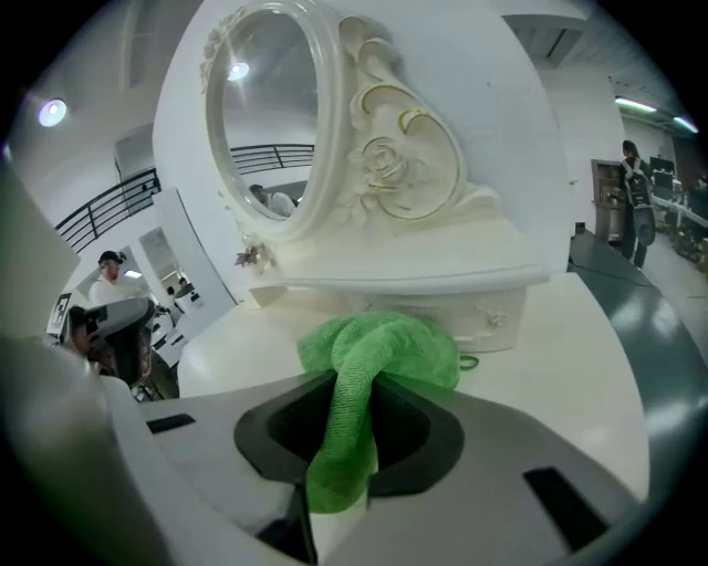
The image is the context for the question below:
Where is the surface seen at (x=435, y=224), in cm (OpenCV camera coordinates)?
(10.3, -8.1, 19.3)

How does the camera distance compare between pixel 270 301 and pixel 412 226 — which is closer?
pixel 412 226

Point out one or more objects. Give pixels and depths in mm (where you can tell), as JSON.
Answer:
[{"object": "round mirror", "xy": [267, 121]}, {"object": "white tabletop", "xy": [574, 333]}, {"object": "low white shelf", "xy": [443, 265], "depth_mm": 113}, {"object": "green cloth", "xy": [383, 348], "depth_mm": 100}]

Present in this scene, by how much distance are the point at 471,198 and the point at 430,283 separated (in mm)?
138

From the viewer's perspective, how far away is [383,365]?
0.10 metres

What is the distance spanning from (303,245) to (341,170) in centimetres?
19.7

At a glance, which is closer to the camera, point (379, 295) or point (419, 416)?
point (419, 416)

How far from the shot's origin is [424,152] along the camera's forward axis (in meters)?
0.15

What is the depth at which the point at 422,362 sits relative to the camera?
106 millimetres

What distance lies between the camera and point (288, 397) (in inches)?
2.55

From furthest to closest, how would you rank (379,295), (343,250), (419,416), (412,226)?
(343,250)
(412,226)
(379,295)
(419,416)

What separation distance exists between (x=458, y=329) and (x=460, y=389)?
0.05 metres

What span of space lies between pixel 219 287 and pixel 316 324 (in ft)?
5.36

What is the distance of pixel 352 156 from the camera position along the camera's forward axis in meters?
0.20

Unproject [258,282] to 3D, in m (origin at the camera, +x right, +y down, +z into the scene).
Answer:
(-0.218, -0.014, 0.350)

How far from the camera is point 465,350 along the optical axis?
0.13 meters

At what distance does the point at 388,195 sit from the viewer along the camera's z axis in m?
0.20

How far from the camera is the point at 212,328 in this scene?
49.9 cm
